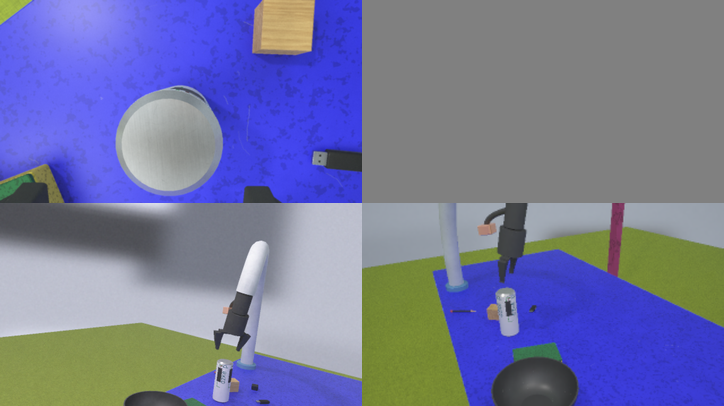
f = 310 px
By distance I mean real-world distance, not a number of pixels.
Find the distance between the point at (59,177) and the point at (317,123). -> About 241 millimetres
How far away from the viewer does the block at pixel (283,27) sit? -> About 238 millimetres
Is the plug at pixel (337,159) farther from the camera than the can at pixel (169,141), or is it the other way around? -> The plug
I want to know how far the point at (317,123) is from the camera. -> About 279 millimetres
